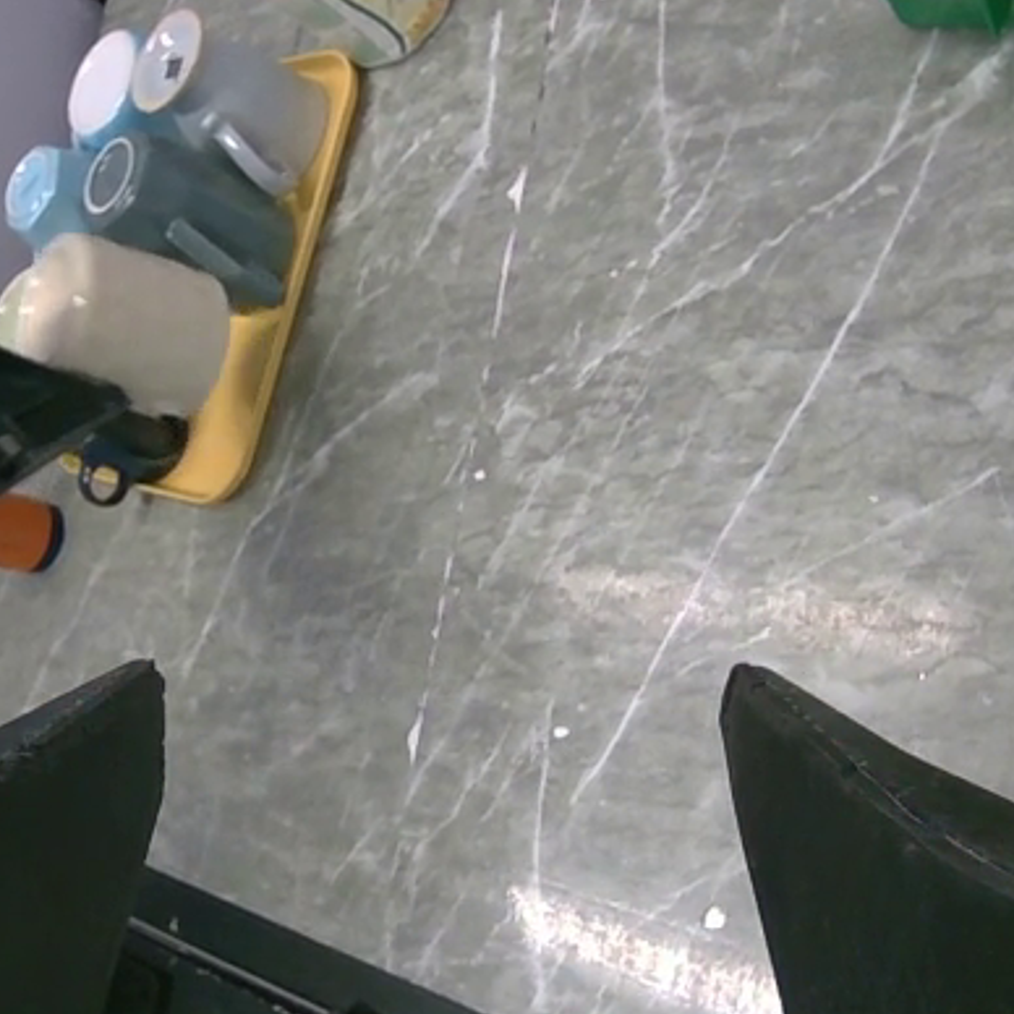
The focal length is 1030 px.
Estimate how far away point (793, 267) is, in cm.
45.4
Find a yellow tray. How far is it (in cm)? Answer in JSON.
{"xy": [231, 422], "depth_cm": 66.5}
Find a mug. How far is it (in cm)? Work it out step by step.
Pixel: (218, 90)
Edges: (145, 48), (317, 154)
Span in the image = √((317 − 145)² + (154 − 48)²) = 202 px
Physical span ≈ 12.0 cm
Depth = focal length × physical span / span in the image = 1030 × 12.0 / 202 = 61.2 cm
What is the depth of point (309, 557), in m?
0.60
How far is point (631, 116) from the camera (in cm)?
52.5
